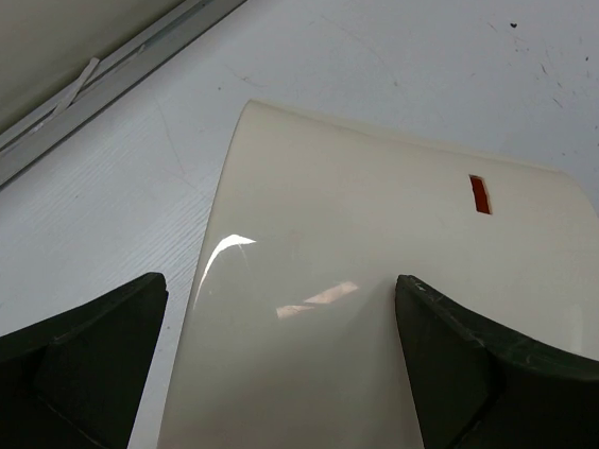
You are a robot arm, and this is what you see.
whether the point at <343, 69> is farther from the viewer than the point at <0, 79>
Write 1 for yes and 0 for no.
1

Tell me: the point at <577, 152> or the point at <272, 177>, which is nearer the camera?
the point at <272, 177>

What's the z-distance of the point at <16, 220> from the camera?
approx. 368 mm

Which one is closer to the lens, the point at <488, 37> or the point at <13, 447>, in this image?
the point at <13, 447>

